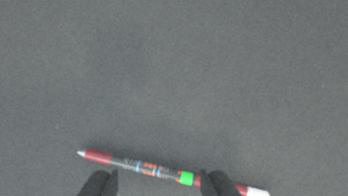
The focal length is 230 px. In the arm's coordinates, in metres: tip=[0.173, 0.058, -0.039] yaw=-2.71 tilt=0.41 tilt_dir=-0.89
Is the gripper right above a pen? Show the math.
Pen: pixel (165, 172)
Where the gripper would land: (164, 176)
Error right in the image ~ 0.000 m
Error up in the image ~ 0.002 m
Image right, in the arm's axes = (cos(yaw), sin(yaw)) = (cos(-2.71), sin(-2.71)) = (-0.908, -0.418)
Image up, in the arm's axes = (-sin(yaw), cos(yaw)) = (0.418, -0.908)
Move = error right * image right + error up * image up = 0.000 * (-0.908, -0.418) + 0.002 * (0.418, -0.908) = (0.001, -0.002) m
Target = tip + move = (0.173, 0.058) + (0.001, -0.002) = (0.174, 0.056) m
Distance to move = sqrt(0.001**2 + (-0.002)**2) = 0.002 m
Lined up (within 0.02 m)? 0.002 < 0.02, so yes
